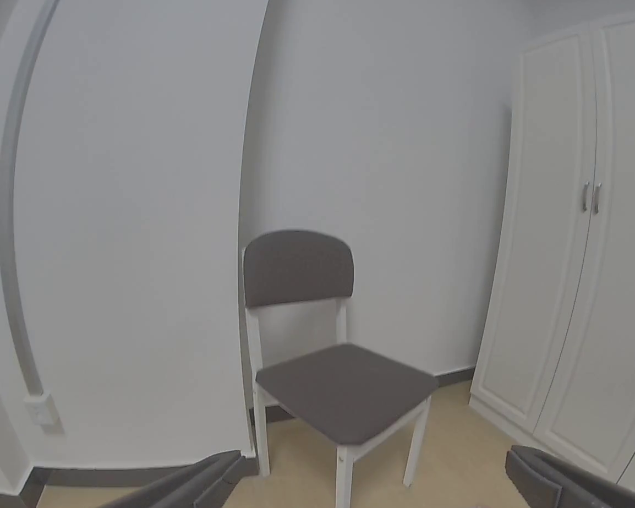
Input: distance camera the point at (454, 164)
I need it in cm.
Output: 122.1 cm
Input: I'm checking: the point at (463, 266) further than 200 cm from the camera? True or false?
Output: False
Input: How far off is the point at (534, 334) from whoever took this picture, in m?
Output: 0.876 m
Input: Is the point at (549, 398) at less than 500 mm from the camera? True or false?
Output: False
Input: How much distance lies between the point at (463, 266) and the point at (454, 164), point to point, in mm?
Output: 499 mm
